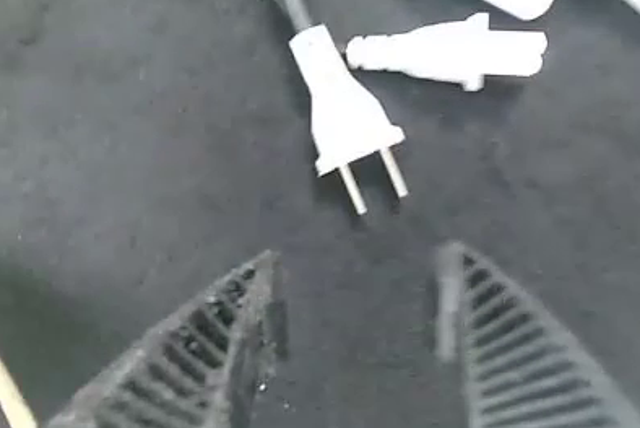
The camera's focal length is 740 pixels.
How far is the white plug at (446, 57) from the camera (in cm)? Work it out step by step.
Actual span ~ 4.4 cm
Endpoints: (387, 69), (545, 38)
Span in the image = sqrt((545 - 387)**2 + (69 - 38)**2) = 161 px
Distance = focal length * actual span / span in the image = 740 * 4.4 / 161 = 20.2 cm
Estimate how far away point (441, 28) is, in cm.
20.3
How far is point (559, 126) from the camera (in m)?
0.217
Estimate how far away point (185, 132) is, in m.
0.213
